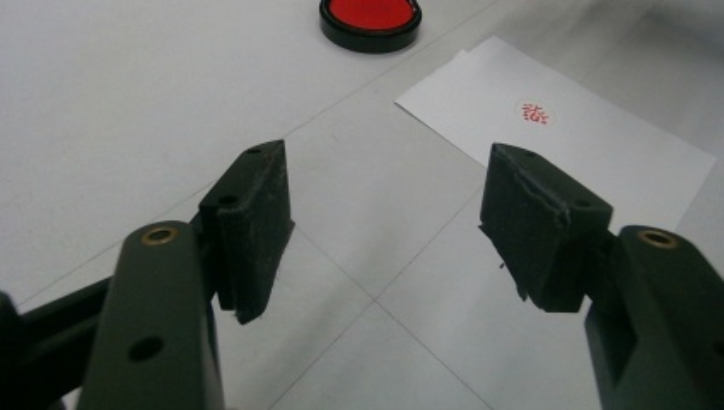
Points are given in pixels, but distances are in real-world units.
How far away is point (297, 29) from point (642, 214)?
22.9 centimetres

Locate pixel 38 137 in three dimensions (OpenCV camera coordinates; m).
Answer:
(-0.159, -0.033, 0.180)

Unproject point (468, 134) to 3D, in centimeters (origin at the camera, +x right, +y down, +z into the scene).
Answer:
(5.8, -3.9, 20.3)

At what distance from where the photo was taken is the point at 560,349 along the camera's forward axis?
0.142m

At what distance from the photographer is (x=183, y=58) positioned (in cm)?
22.2

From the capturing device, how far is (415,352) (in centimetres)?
13.7

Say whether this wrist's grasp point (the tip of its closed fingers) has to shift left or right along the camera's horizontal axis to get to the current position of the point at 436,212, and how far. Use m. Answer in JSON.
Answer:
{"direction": "right", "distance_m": 0.030}

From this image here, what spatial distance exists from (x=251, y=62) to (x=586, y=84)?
0.212 metres

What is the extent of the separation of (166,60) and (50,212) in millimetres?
111

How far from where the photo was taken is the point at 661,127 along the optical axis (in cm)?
21.9

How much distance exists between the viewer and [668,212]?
0.183m

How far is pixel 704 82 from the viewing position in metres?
0.247

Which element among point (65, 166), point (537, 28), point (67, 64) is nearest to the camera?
point (65, 166)

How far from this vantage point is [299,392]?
0.127 m

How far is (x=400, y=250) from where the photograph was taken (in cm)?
16.1

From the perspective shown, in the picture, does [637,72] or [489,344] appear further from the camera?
[637,72]

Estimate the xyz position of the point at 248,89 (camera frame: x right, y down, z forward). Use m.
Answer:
(-0.065, -0.066, 0.211)

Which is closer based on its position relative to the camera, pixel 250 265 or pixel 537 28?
pixel 250 265

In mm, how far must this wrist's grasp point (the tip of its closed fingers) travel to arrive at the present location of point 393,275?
58

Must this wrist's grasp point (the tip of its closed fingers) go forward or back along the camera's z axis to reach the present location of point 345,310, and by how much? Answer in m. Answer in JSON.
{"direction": "forward", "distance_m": 0.037}

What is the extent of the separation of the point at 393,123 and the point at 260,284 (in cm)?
14.3

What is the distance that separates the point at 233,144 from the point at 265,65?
0.214 ft

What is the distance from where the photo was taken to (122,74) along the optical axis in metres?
0.210

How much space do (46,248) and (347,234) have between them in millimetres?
122

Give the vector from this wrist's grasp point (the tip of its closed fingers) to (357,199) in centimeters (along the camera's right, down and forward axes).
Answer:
(-0.7, 0.2, 6.7)

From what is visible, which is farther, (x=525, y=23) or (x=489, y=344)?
(x=525, y=23)

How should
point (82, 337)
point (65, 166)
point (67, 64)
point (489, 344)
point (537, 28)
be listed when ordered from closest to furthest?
point (82, 337) → point (489, 344) → point (65, 166) → point (67, 64) → point (537, 28)
